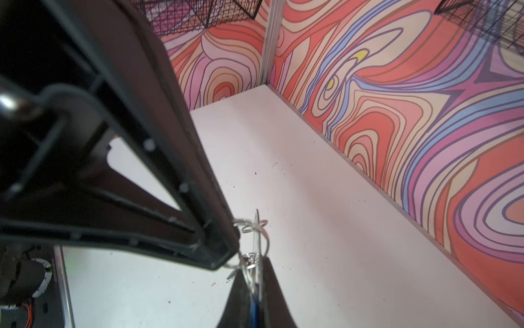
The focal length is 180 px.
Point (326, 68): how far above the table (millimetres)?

It's 157 millimetres up.

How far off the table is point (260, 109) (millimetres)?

Its height is 0 millimetres.

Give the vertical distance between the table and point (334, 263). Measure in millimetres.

It's 0 millimetres up.

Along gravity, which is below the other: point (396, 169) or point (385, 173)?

It's point (385, 173).

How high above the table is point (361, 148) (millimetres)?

Its height is 35 millimetres.

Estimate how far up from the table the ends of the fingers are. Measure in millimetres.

The tips are 327 millimetres up.

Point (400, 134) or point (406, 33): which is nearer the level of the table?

Point (400, 134) is lower.

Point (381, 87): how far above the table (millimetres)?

It's 197 millimetres up.

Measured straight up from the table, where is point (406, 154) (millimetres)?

It's 105 millimetres up.

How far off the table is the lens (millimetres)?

It's 432 millimetres up.

